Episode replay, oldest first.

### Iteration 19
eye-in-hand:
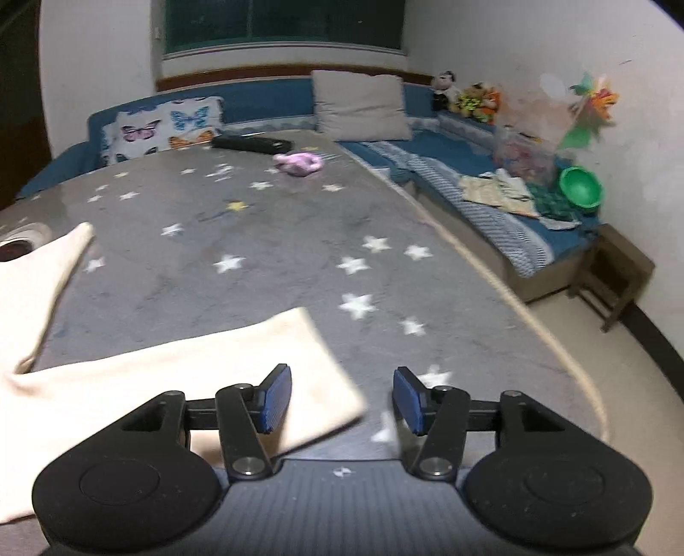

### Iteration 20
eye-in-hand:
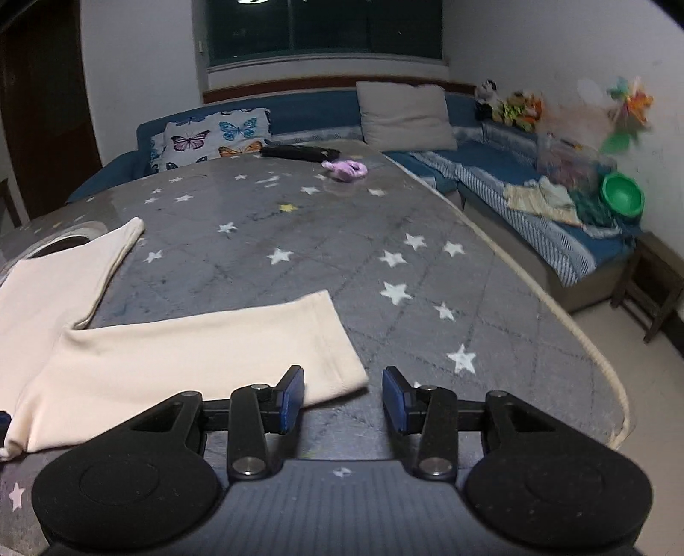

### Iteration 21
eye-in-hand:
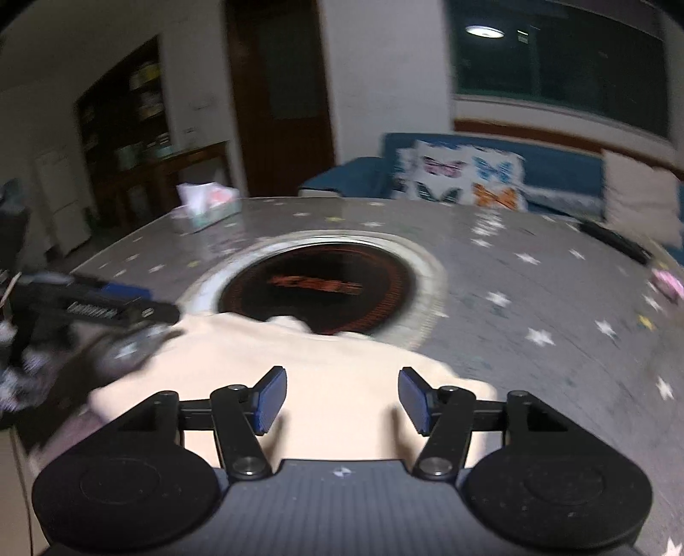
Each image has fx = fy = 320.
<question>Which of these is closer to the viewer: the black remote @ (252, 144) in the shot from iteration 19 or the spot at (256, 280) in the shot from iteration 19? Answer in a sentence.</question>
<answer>The spot at (256, 280) in the shot from iteration 19 sits closer.</answer>
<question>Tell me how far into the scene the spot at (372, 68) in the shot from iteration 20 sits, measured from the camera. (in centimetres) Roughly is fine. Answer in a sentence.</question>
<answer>It's roughly 213 centimetres from the lens.</answer>
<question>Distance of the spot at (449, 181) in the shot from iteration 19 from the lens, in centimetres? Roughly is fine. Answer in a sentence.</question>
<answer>The spot at (449, 181) in the shot from iteration 19 sits about 131 centimetres away.</answer>
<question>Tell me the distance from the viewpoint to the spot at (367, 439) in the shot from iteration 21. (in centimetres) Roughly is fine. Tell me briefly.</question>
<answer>About 17 centimetres.</answer>
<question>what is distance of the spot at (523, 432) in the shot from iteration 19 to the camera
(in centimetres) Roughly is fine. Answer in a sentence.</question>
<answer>I'd estimate 6 centimetres.</answer>
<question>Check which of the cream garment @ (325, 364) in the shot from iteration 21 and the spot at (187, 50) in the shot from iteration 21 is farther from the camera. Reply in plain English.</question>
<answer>Looks like the spot at (187, 50) in the shot from iteration 21.</answer>
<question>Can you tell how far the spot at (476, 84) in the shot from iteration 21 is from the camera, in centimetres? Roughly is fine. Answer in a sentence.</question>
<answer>Its depth is about 197 centimetres.</answer>
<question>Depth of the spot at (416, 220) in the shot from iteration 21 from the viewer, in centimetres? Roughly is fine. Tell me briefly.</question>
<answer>53 centimetres, roughly.</answer>
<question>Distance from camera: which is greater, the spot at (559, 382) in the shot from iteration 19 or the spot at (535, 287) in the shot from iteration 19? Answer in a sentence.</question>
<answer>That would be the spot at (535, 287) in the shot from iteration 19.</answer>
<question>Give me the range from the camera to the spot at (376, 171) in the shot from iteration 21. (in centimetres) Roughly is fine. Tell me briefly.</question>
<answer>Close to 171 centimetres.</answer>
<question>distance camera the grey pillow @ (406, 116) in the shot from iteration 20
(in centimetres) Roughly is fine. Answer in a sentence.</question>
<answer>Its depth is about 171 centimetres.</answer>
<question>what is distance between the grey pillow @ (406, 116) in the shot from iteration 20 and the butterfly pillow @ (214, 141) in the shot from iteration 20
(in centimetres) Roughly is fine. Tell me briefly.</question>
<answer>Best guess: 115 centimetres.</answer>
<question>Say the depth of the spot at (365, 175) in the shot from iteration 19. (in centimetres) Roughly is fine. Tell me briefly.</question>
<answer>41 centimetres from the camera.</answer>
